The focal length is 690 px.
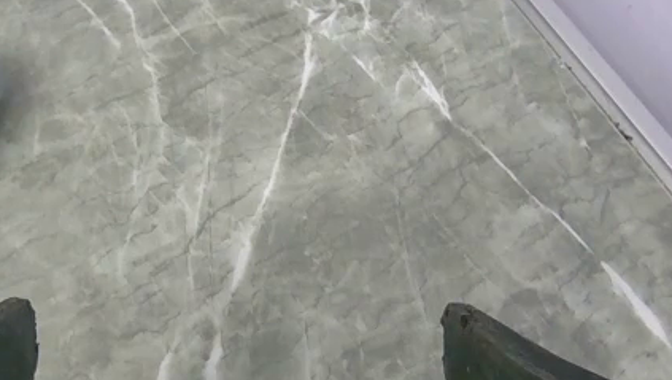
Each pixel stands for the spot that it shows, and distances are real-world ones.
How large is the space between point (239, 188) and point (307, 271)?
4.2cm

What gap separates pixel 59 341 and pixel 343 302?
0.313ft

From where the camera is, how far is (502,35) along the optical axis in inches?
12.20

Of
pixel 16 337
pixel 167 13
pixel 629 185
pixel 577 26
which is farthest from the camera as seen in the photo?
pixel 577 26

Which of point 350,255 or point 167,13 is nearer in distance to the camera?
point 350,255

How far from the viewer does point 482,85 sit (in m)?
0.29

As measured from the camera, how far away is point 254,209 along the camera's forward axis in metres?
0.25

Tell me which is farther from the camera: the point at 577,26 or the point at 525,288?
the point at 577,26

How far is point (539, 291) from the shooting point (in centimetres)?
24.3

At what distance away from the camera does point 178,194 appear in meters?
0.25

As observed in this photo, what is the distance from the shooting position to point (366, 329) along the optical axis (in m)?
0.23

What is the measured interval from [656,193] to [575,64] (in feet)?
0.22

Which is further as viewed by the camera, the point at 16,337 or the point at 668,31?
the point at 668,31

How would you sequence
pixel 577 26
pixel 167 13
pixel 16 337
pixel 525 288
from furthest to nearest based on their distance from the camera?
1. pixel 577 26
2. pixel 167 13
3. pixel 525 288
4. pixel 16 337

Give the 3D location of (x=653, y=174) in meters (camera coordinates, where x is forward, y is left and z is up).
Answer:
(0.275, -0.119, 0.005)

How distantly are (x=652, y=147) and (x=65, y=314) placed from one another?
229 millimetres

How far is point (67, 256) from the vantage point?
0.23 meters

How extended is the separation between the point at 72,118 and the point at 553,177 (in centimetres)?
18.8

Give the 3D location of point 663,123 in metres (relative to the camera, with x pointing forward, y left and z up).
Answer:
(0.321, -0.142, 0.029)

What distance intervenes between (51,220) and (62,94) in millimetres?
59

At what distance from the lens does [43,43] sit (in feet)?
0.94

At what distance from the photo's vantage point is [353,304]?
0.23m

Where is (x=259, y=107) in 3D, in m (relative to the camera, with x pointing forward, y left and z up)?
(0.277, 0.031, 0.033)
